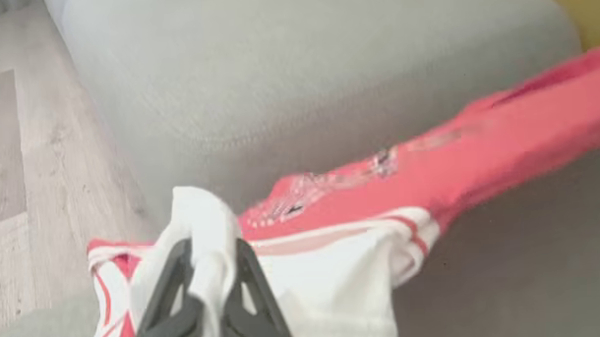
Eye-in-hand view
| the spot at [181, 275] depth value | 3.7 inches. |
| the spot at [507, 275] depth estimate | 9.9 inches. |
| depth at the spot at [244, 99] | 21.2 inches. |
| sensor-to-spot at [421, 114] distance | 22.9 inches. |
